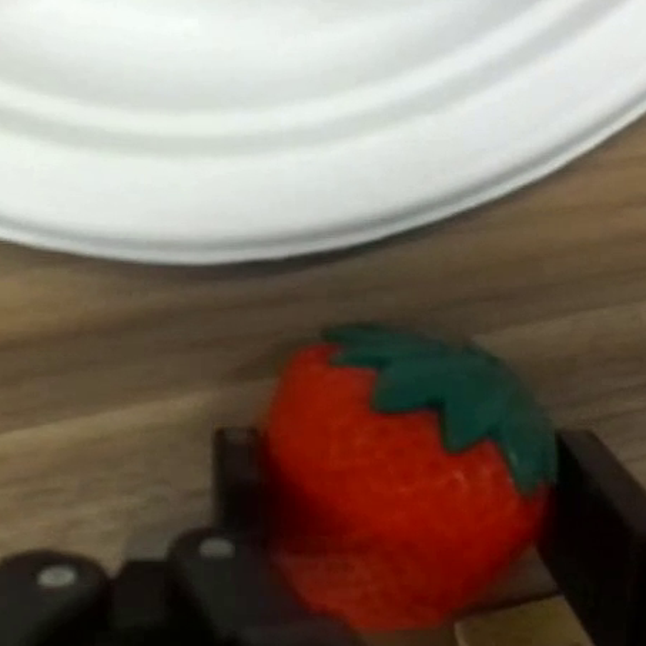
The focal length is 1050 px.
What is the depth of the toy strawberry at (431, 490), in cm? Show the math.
Physical span ≈ 4.1 cm
Edge pixels: (265, 455), (544, 515)
Apparent span = √((544 - 265)² + (515 - 455)²) = 285 px
Distance from the camera = focal length × physical span / apparent span = 1050 × 4.1 / 285 = 15.1 cm
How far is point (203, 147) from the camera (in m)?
0.15
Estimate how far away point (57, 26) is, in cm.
15.9
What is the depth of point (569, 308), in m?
0.18
